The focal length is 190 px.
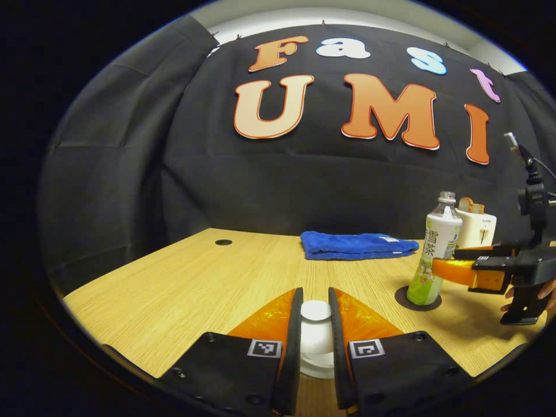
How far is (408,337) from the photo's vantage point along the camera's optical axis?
0.05 metres

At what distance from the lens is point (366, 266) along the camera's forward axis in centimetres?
41.6

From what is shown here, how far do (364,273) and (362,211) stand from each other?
27.7 centimetres

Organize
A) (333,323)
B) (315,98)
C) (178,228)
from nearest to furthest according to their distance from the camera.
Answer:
(333,323), (315,98), (178,228)

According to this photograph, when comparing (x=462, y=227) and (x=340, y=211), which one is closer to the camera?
(x=462, y=227)

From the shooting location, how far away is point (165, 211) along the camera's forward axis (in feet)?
2.53

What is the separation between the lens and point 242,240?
647mm

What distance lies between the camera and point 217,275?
38.7cm

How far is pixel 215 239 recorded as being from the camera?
25.61 inches

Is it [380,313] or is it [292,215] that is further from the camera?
[292,215]

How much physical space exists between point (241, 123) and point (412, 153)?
642mm

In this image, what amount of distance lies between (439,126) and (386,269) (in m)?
0.60

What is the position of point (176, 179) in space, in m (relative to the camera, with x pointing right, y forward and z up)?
(-0.463, 0.737, 0.146)

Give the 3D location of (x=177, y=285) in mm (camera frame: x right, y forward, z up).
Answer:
(-217, 315, -175)

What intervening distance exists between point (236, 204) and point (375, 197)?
522 millimetres

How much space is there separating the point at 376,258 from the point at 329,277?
0.588 feet

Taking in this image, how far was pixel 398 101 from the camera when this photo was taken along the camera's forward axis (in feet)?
1.43

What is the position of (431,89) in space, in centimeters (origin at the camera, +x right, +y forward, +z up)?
(54.6, 37.5, 53.7)

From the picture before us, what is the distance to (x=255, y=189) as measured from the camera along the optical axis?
27.23 inches

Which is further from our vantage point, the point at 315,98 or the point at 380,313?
the point at 315,98

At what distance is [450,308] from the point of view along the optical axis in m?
0.17

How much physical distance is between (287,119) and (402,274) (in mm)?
657

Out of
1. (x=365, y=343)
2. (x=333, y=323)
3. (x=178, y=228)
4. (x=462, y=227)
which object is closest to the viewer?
(x=365, y=343)
